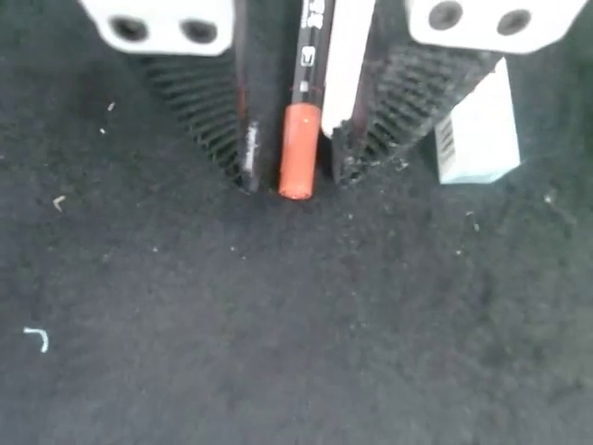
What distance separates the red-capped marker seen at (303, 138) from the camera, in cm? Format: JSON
{"estimate_cm": 11.4}
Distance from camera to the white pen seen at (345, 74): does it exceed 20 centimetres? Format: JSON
{"estimate": false}
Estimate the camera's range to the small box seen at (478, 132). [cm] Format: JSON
{"estimate_cm": 10.8}
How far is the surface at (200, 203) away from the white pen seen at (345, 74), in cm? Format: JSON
{"estimate_cm": 5.5}
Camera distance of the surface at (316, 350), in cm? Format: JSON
{"estimate_cm": 11.3}
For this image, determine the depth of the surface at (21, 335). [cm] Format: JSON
{"estimate_cm": 11.2}
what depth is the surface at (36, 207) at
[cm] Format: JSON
{"estimate_cm": 11.9}
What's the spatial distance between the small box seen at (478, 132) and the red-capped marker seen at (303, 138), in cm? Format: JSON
{"estimate_cm": 4.5}
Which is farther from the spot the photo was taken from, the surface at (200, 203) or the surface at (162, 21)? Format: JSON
{"estimate": "surface at (200, 203)"}
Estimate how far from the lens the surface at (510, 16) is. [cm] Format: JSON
{"estimate_cm": 7.3}
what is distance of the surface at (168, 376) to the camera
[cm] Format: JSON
{"estimate_cm": 11.0}
